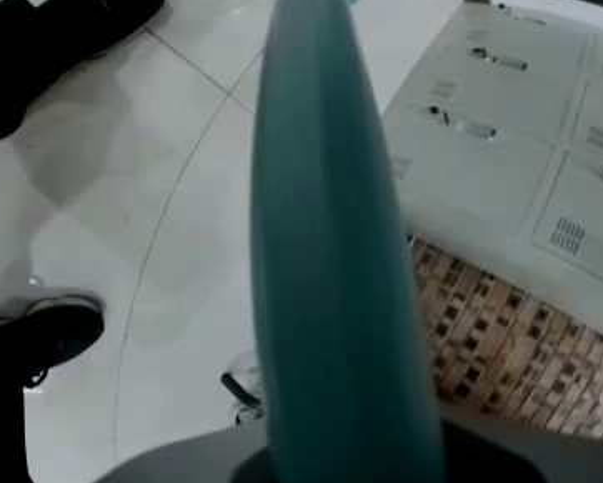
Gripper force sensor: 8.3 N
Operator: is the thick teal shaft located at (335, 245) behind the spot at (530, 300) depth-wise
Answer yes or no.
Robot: No
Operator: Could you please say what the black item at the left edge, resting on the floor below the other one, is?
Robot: It is a shoe that someone appears to be wearing.
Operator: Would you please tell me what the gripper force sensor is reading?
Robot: The gripper force sensor is reading 8.3 N.
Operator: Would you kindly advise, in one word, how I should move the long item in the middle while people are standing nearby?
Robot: Slowly
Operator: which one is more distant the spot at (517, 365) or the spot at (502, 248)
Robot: The spot at (517, 365)
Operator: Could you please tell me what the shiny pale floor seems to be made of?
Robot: Glossy tiles, it seems
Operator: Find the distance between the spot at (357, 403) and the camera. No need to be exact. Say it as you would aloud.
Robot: Two inches
